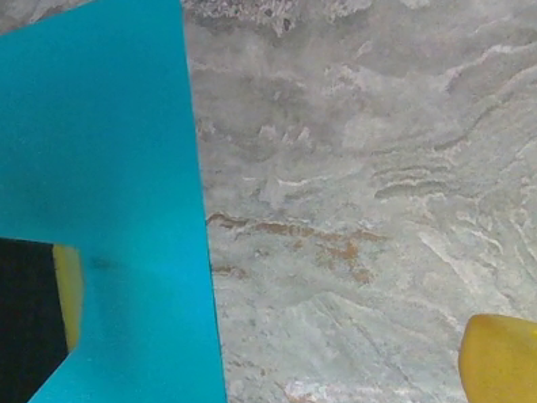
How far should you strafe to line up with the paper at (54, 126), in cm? Left: 5.8cm
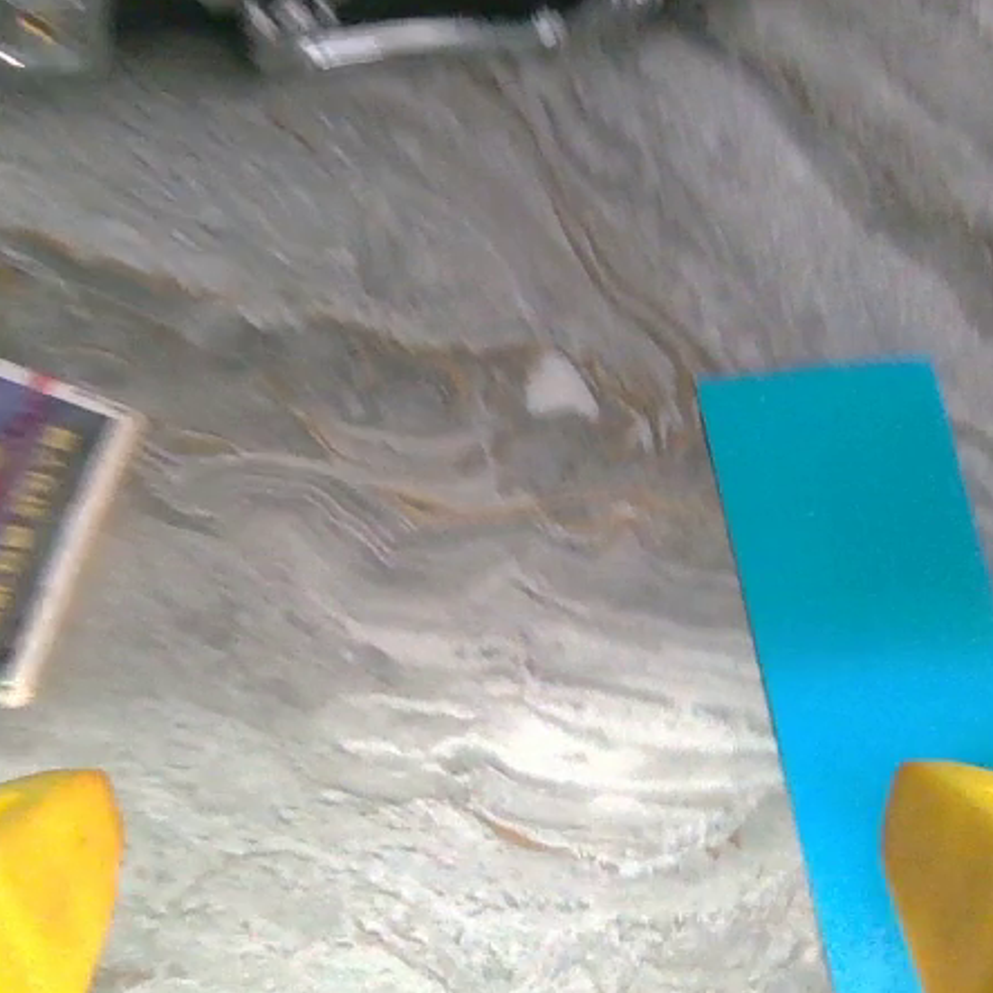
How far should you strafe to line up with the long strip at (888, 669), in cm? Right: 11.9cm
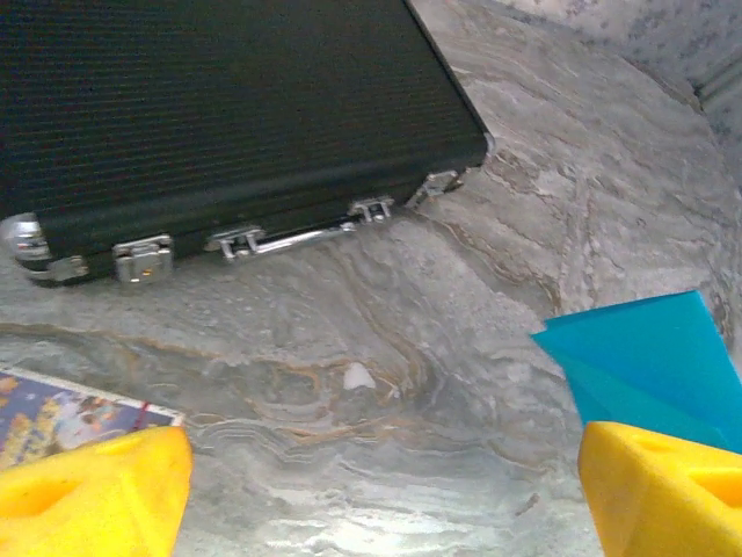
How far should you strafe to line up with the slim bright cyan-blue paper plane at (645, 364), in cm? Right: 13.1cm
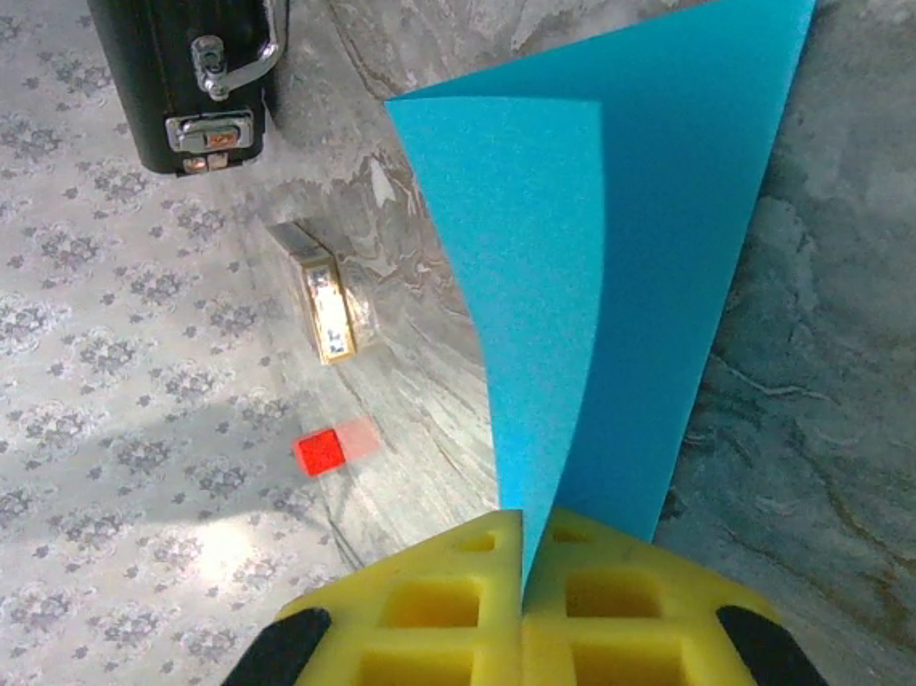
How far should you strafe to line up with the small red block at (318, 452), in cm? Left: 15.6cm
